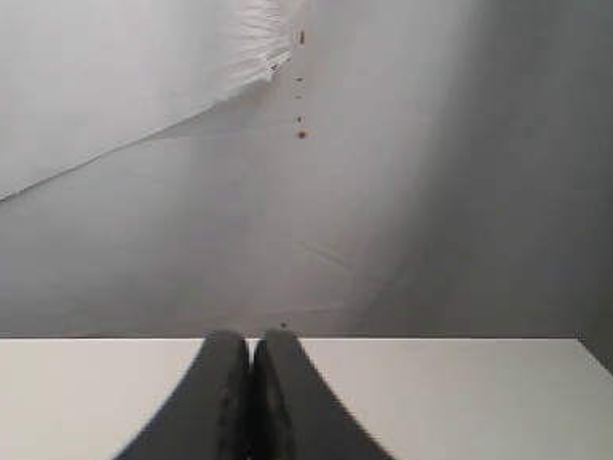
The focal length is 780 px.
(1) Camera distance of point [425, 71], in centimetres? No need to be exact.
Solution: 93 centimetres.
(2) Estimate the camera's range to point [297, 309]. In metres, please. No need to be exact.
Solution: 0.99 metres.
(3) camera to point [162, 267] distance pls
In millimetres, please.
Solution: 961 millimetres.
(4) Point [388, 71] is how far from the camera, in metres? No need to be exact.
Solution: 0.93 metres.
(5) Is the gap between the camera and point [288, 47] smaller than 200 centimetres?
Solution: Yes.
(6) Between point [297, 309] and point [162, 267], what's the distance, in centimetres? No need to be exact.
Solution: 18 centimetres.
